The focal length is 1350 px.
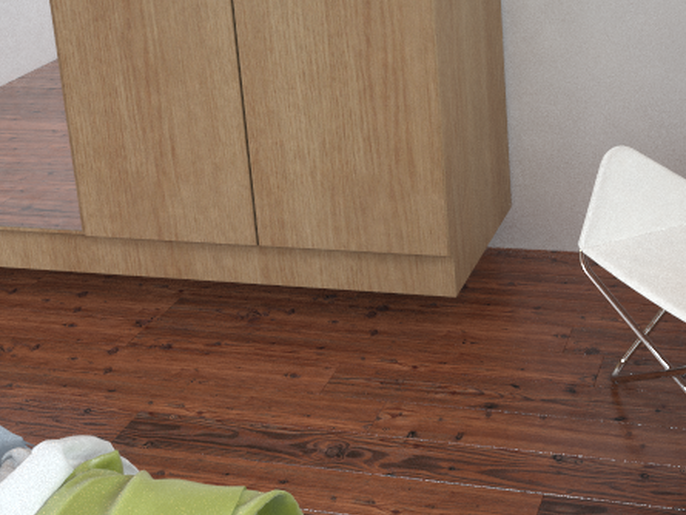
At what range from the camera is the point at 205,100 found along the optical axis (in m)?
2.91

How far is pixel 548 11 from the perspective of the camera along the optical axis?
319 cm

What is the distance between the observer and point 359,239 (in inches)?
115

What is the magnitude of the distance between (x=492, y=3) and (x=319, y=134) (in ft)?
1.94

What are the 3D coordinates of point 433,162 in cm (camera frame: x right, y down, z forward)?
(19, -20, 279)

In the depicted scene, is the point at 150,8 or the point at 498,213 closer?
the point at 150,8

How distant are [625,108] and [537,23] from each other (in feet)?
0.96

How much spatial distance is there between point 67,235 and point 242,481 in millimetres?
938

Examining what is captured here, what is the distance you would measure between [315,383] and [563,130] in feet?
3.04

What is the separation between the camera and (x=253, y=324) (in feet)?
10.4

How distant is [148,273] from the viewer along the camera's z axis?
10.4 feet

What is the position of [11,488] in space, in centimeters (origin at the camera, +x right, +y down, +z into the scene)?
(-43, 29, 179)

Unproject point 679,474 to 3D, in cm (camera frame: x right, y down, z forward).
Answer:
(60, 38, 245)

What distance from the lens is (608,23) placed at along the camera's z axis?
3.15m

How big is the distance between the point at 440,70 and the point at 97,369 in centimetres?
101

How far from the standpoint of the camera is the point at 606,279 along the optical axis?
3.24 metres

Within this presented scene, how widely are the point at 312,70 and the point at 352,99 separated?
0.10 m

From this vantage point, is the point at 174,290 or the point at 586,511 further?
the point at 174,290

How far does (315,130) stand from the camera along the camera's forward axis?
2851 millimetres

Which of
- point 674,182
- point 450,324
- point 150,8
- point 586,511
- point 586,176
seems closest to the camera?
point 586,511

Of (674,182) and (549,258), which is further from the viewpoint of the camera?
(549,258)

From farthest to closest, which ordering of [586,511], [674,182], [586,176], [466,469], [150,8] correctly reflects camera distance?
1. [586,176]
2. [150,8]
3. [674,182]
4. [466,469]
5. [586,511]

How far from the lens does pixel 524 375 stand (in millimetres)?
2834
